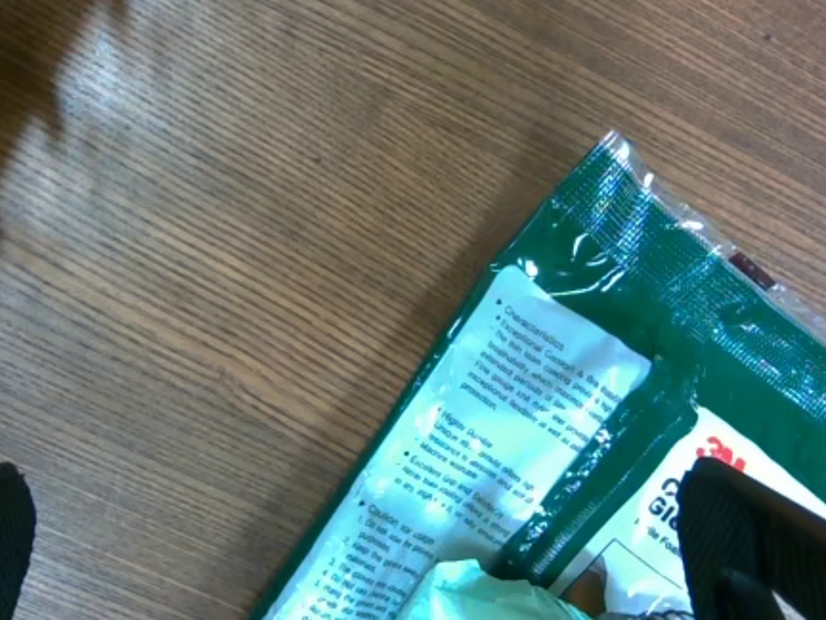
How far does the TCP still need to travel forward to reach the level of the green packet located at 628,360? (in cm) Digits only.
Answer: 7.8
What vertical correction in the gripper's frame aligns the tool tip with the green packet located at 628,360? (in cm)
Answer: down by 2.7
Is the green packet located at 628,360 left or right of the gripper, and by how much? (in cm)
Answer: right by 7.9
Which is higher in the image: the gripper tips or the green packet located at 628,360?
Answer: the green packet located at 628,360
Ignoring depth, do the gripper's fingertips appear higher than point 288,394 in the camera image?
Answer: no
